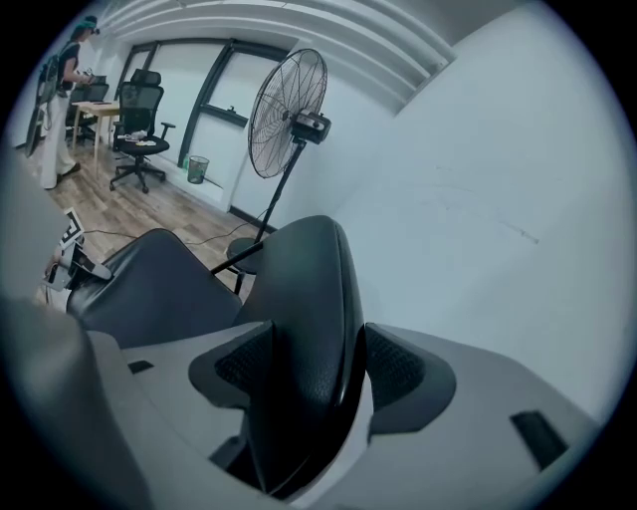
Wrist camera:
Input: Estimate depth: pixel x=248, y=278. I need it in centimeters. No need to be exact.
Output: 106
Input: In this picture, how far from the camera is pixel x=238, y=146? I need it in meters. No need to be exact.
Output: 1.13
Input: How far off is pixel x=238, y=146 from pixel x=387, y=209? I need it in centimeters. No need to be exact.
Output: 143
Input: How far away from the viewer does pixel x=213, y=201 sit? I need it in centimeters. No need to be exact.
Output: 140
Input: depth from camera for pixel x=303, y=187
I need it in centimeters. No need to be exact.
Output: 133
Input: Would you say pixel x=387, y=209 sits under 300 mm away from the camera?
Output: Nope
